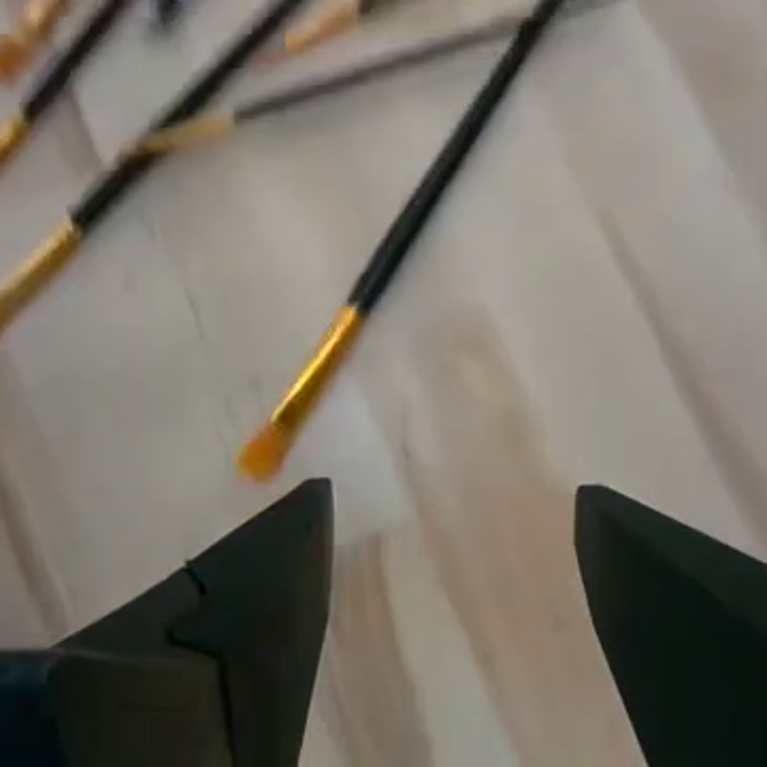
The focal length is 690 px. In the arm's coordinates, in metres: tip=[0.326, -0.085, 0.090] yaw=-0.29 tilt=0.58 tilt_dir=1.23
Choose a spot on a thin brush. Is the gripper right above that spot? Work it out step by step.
Thin brush: at (263, 457)
Where the gripper would land: (421, 529)
Offset right in the picture ≈ -0.044 m
Offset up in the picture ≈ 0.020 m
Picture right, in the arm's axes = (cos(yaw), sin(yaw)) = (cos(-0.29), sin(-0.29)) = (0.958, -0.286)
Picture up, in the arm's axes = (-sin(yaw), cos(yaw)) = (0.286, 0.958)
Move = offset right × picture right + offset up × picture up = -0.044 × (0.958, -0.286) + 0.020 × (0.286, 0.958) = (-0.036, 0.032) m
Goal = tip + move = (0.326, -0.085) + (-0.036, 0.032) = (0.290, -0.053) m
Distance to move = √((-0.036)² + 0.032²) = 0.048 m
Lined up (within 0.02 m)? 0.048 ≥ 0.02, so no
